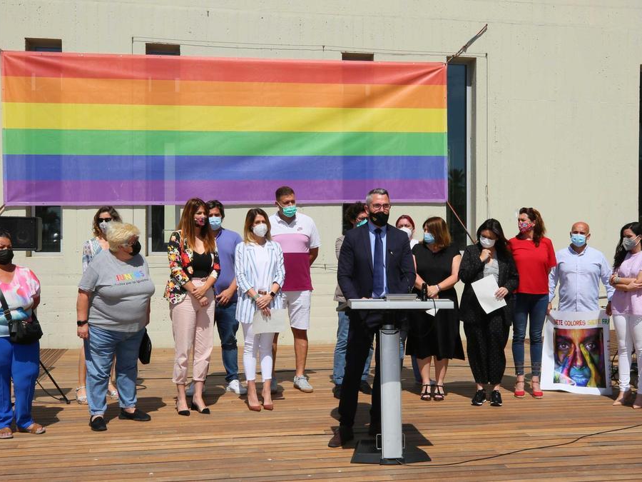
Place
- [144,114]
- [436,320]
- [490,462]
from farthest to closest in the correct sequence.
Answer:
[144,114] → [436,320] → [490,462]

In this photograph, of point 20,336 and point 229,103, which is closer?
point 20,336

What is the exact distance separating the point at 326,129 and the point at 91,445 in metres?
5.56

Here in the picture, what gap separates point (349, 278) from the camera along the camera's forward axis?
5594 millimetres

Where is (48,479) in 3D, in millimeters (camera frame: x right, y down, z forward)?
(-1608, 1409, 4819)

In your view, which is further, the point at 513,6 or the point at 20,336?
the point at 513,6

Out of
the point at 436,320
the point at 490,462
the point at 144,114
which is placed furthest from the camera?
the point at 144,114

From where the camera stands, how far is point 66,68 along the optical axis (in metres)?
9.69

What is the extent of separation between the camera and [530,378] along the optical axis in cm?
821

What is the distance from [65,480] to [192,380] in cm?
297

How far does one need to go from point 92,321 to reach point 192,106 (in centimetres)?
450

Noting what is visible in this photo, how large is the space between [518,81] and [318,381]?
18.0ft

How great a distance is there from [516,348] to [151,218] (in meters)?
5.28

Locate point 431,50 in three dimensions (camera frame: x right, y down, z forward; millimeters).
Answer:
(1504, -2581, 10890)

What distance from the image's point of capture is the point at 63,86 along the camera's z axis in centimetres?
969

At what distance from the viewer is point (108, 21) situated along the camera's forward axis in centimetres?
1024

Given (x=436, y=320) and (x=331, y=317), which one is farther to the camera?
(x=331, y=317)

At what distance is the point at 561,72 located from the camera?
11133mm

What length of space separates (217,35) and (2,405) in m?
6.03

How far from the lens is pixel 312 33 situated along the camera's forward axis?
1063 centimetres

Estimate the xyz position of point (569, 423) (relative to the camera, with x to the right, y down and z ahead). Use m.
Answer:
(1.91, 1.40, 6.13)

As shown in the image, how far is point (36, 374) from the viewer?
606cm

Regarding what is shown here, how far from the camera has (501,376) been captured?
6.96 meters
